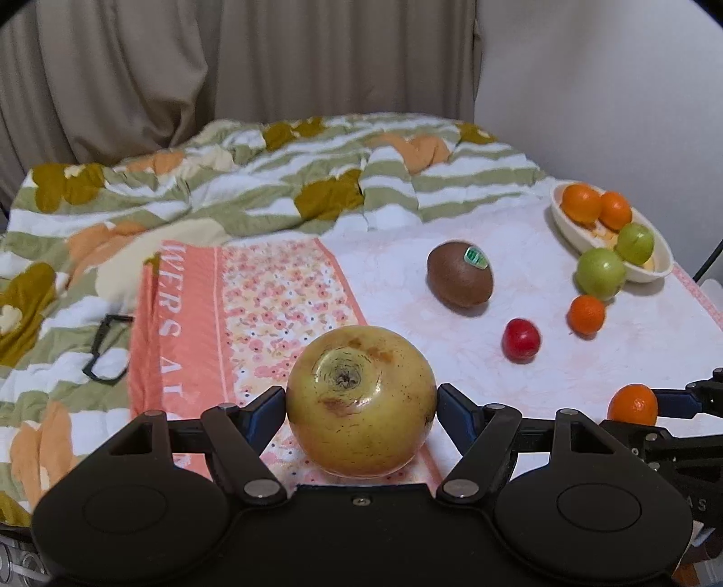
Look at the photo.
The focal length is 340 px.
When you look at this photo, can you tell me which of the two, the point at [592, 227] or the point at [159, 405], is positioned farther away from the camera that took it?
the point at [592, 227]

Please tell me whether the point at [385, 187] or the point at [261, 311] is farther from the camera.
the point at [385, 187]

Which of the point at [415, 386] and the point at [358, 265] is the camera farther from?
the point at [358, 265]

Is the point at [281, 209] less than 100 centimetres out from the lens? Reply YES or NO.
YES

